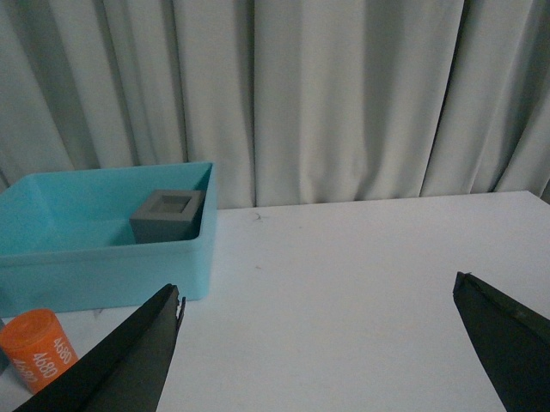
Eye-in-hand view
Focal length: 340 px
1. If you slide a sheet of paper up over the printed photo from its bottom edge, which of the orange cylinder located at (37, 347) or the square-recess cube located at (168, 216) gets hidden first?
the orange cylinder
2. If a torch held at the camera lights two identical objects, which ends up lit more weakly, the orange cylinder located at (37, 347) or the square-recess cube located at (168, 216)?
the square-recess cube
3. If this photo were rotated a quarter turn clockwise, would the square-recess cube located at (168, 216) end up below or above the orange cylinder located at (37, 347)?
below
4. An arrow drawn on the photo from the orange cylinder located at (37, 347) to the square-recess cube located at (168, 216) points which way horizontally, left or right?
right
5. Is it correct to say that the orange cylinder located at (37, 347) sits farther from the camera than the square-recess cube located at (168, 216)?
no
